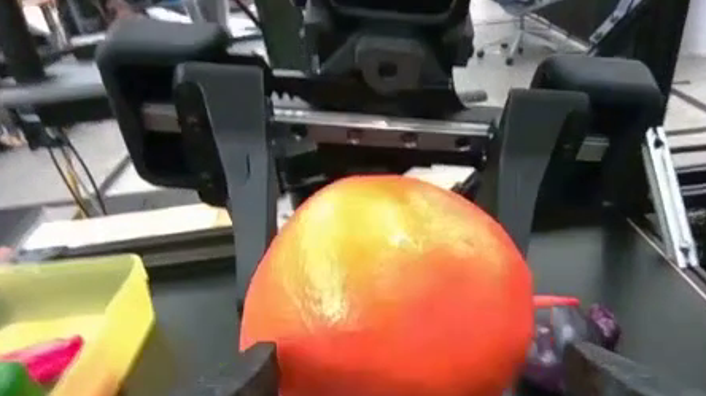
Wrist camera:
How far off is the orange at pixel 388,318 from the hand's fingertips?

The fingertips are 1.4 cm from the orange at pixel 388,318.

